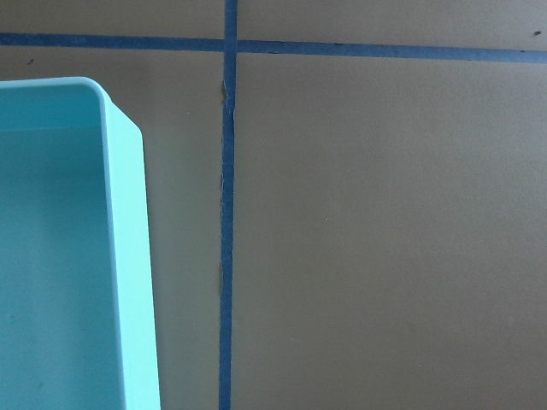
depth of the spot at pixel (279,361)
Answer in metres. 0.347 metres.
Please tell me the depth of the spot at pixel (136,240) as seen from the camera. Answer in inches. 11.3 inches.
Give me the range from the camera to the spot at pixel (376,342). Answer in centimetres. 35.1 centimetres.
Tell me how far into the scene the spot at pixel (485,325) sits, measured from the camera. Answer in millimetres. 355 millimetres.
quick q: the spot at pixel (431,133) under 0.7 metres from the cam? Yes.
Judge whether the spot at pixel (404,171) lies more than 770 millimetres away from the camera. No.
